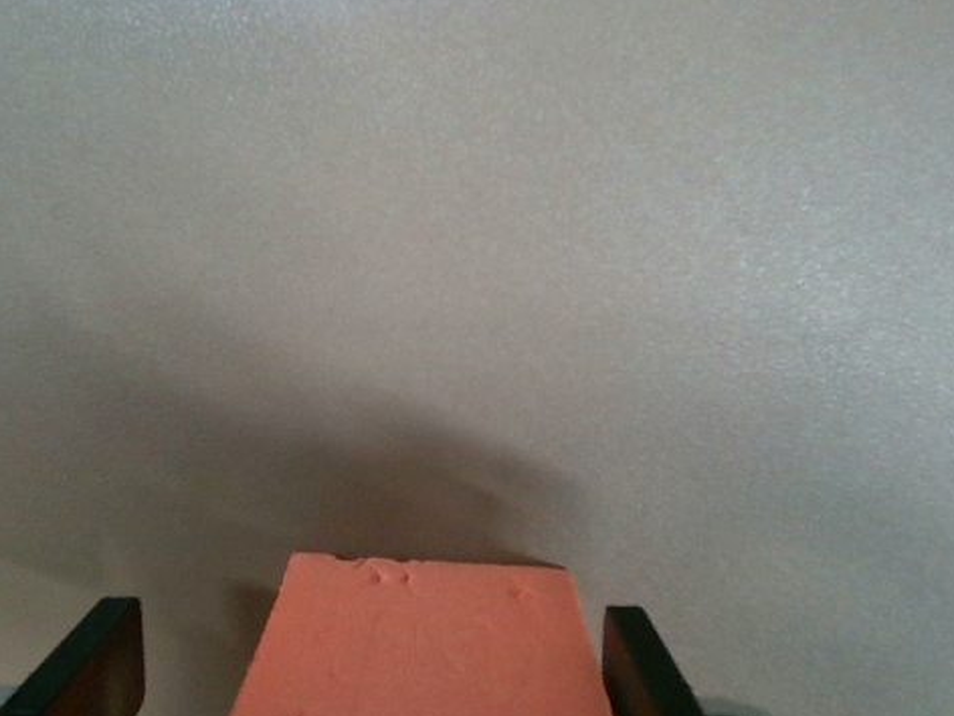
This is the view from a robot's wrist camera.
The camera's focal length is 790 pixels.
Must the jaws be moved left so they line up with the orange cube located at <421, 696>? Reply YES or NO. NO
